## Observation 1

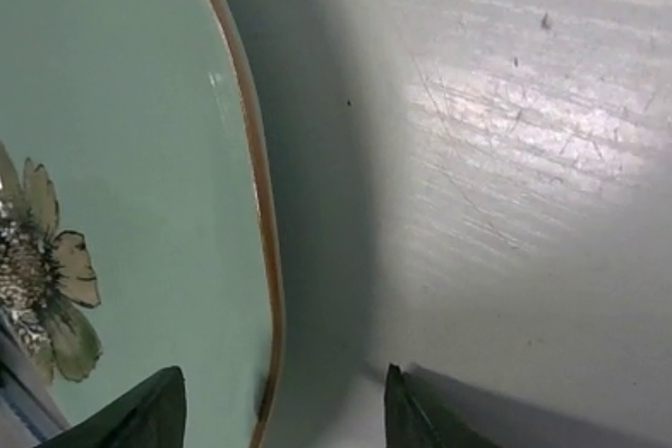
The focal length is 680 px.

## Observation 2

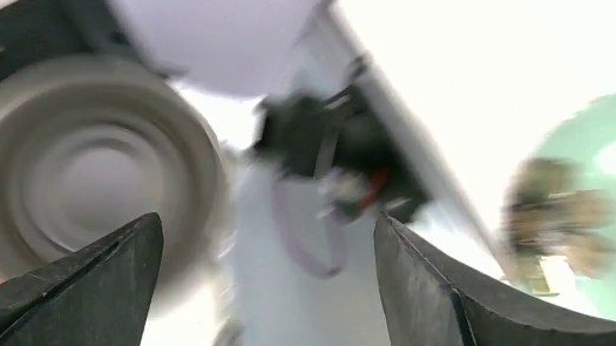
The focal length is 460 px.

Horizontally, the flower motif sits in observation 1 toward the left.
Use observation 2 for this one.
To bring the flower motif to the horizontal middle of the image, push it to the left.
